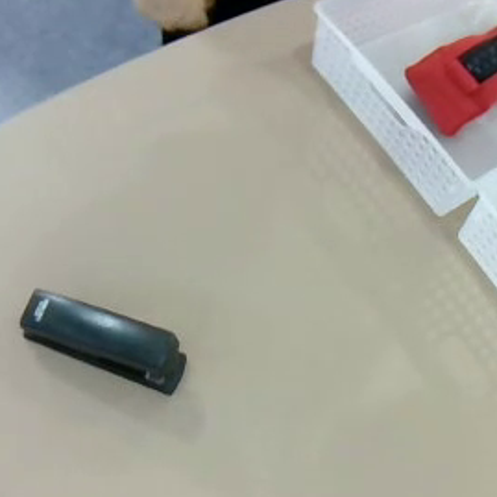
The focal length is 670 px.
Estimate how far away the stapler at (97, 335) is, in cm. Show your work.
Real size ≈ 11.9 cm
Opposite edges: (27, 307), (183, 369)
Size in the image = √((183 - 27)² + (369 - 307)²) = 168 px
Depth = focal length · real size / size in the image = 670 · 11.9 / 168 = 47.5 cm
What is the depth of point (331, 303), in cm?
52.6
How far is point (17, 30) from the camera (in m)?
1.644
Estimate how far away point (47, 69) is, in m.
1.616
